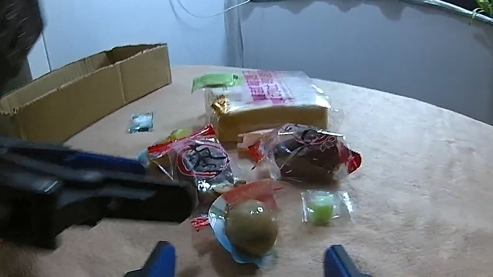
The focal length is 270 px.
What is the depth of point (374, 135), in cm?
24.0
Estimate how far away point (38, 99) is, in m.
0.208
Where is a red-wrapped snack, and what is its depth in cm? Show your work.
Pixel: (297, 153)
Edge pixels: (301, 181), (308, 125)
Apparent size = √((308 - 301)² + (181 - 125)²) = 56 px
True size ≈ 3.9 cm
Depth = focal length · true size / apparent size = 270 · 3.9 / 56 = 18.8 cm
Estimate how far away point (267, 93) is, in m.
0.235
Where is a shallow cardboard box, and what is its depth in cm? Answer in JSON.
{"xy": [66, 100], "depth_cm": 24.2}
